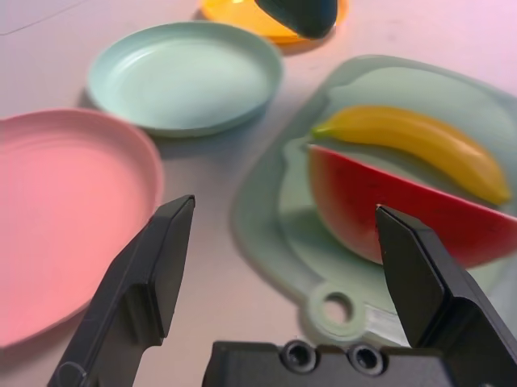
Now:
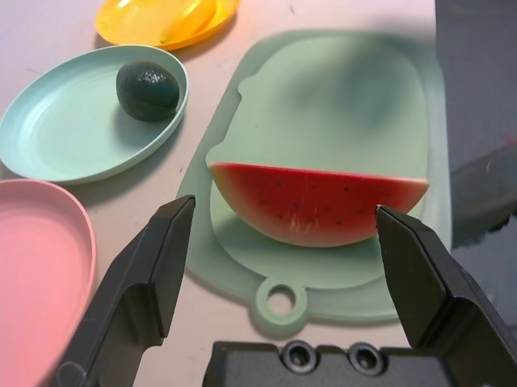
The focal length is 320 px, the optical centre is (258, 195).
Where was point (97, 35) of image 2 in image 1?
[199, 9]
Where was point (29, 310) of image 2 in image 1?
[79, 238]
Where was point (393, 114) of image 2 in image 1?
hidden
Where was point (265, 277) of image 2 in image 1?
[323, 280]
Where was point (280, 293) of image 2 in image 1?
[338, 299]
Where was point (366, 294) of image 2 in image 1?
hidden
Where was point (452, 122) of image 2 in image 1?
hidden
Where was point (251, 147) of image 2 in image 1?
hidden
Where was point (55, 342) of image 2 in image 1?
[98, 276]
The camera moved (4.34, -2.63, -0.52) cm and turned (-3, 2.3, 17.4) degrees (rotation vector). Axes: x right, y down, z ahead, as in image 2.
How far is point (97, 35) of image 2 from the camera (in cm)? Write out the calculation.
In image 1: (199, 9)
Lens distortion: small
Corrected for the turn = (199, 9) rotated by (3, -2.3, -17.4) degrees = (126, 13)
Parallax in x = 126 − 97 = 29 px
Pixels from centre = 126 − 258 = -132 px
Depth = (focal length × move right − pixels from centre × move ahead) ÷ parallax = (320 × 4.34 − (-132) × (-0.52)) ÷ 29 = (1388.8 − 68.64) ÷ 29 = 1320.16 ÷ 29 = 45.5 cm
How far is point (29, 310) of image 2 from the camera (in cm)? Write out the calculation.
In image 1: (79, 238)
Lens distortion: small
Corrected for the turn = (79, 238) rotated by (3, -2.3, -17.4) degrees = (83, 276)
Parallax in x = 83 − 29 = 54 px
Pixels from centre = 83 − 258 = -175 px
Depth = (focal length × move right − pixels from centre × move ahead) ÷ parallax = (320 × 4.34 − (-175) × (-0.52)) ÷ 54 = (1388.8 − 91) ÷ 54 = 1297.8 ÷ 54 = 24.0 cm
